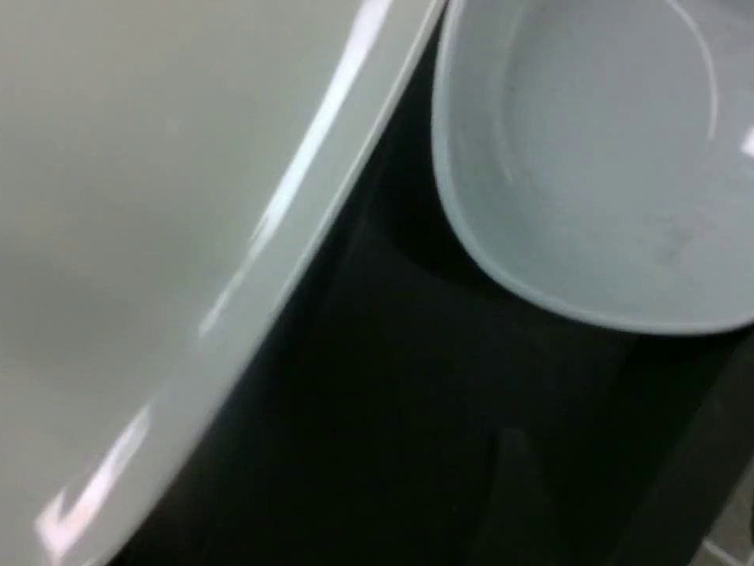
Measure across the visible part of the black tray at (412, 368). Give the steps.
Actual size ≈ 14.5 cm
Opposite edges: (328, 237), (732, 484)
Apparent size = √((732 − 328)² + (484 − 237)²) = 474 px
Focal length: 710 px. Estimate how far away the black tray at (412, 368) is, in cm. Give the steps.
Depth = focal length × actual size / apparent size = 710 × 14.5 / 474 = 21.7 cm
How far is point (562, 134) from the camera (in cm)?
22.4
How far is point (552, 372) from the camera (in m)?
0.234
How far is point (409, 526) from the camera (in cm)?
23.0
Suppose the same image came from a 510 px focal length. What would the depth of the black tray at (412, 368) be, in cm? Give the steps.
Depth = focal length × actual size / apparent size = 510 × 14.5 / 474 = 15.6 cm
